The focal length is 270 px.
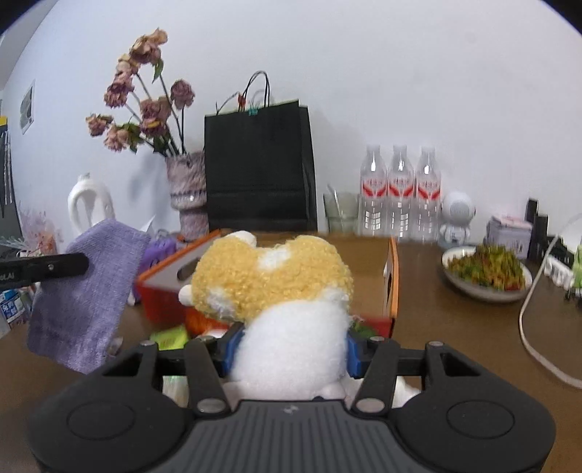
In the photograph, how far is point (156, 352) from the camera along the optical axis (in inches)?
3.17

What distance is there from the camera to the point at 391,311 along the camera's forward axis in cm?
23.7

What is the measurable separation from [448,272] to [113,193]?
118.2 cm

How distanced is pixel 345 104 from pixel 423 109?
0.189 metres

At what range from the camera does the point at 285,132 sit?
0.532 metres

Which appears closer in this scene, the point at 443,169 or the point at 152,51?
the point at 152,51

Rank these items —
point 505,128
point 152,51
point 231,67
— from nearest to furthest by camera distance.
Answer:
point 152,51, point 505,128, point 231,67

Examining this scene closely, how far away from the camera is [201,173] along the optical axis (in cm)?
66.7

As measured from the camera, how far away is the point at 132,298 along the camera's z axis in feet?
1.332

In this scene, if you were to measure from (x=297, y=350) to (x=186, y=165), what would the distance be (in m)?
0.666

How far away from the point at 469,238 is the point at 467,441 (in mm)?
643

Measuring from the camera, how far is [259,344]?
105 mm

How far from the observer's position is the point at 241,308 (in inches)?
5.22

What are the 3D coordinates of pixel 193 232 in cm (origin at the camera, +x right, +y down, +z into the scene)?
(-27.5, -8.4, 71.8)

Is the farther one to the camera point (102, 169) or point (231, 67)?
point (102, 169)

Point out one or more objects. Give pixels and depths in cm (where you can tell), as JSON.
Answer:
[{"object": "white cable", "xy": [522, 327]}, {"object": "box", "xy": [391, 277]}, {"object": "green packet", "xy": [169, 337], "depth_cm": 30.0}]

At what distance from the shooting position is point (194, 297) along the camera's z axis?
0.157 metres

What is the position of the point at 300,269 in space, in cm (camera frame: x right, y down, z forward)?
(0.4, 0.3, 12.9)
